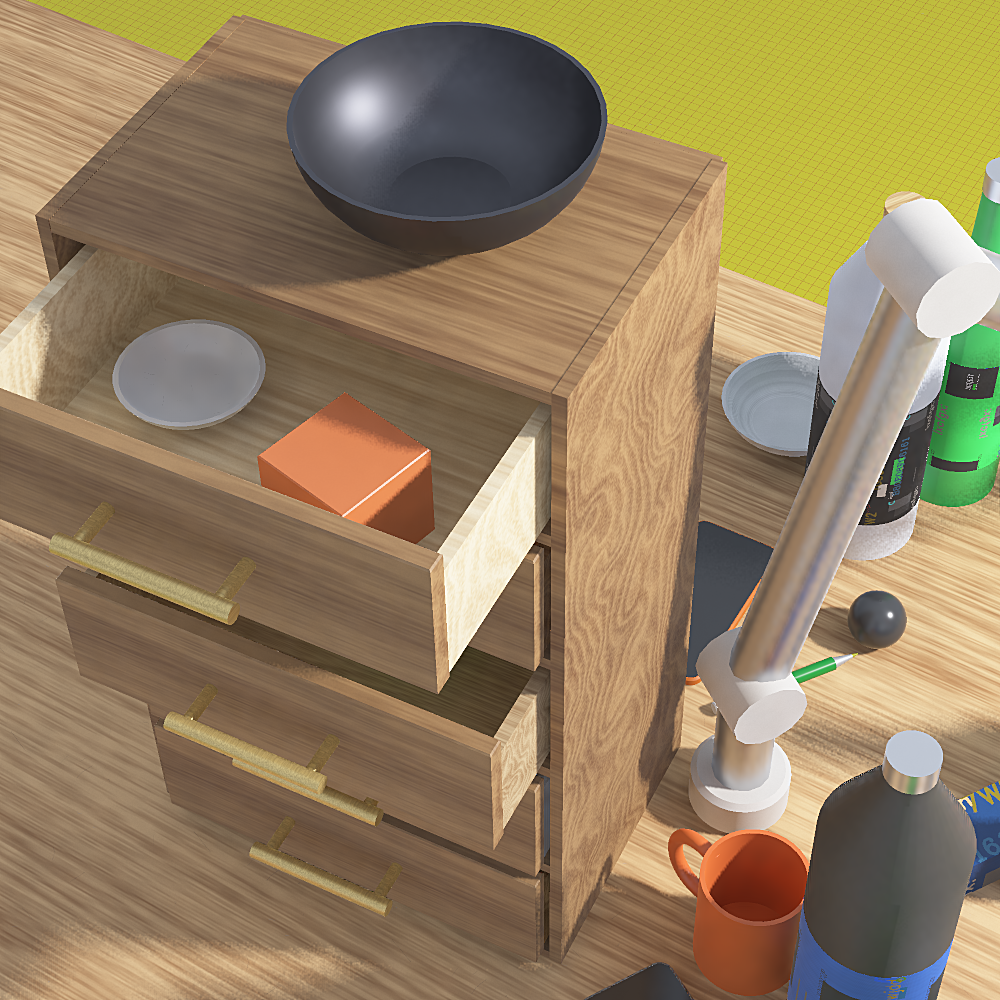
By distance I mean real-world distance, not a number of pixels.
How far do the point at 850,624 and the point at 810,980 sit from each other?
357mm

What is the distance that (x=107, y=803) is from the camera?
58.35 inches

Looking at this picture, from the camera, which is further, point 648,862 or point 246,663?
point 648,862

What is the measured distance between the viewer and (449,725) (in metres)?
1.15

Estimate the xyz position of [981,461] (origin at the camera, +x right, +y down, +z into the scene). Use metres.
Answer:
(0.366, -0.029, 1.621)

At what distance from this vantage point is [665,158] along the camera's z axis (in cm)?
112.4

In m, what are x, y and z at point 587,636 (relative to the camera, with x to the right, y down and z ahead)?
(0.048, 0.075, 1.181)

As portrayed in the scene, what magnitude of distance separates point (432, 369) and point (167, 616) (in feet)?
0.68

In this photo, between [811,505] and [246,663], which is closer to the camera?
[246,663]

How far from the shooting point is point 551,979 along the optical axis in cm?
138.5

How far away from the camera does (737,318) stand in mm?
1802

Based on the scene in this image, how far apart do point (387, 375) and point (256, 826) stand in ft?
1.34

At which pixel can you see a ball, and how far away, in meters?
[877, 619], 1.533 meters

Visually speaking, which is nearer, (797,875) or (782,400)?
(797,875)

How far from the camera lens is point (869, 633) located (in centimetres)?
153.6

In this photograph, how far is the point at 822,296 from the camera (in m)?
2.92

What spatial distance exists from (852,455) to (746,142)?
199.2cm

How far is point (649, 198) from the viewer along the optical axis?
1.10 meters
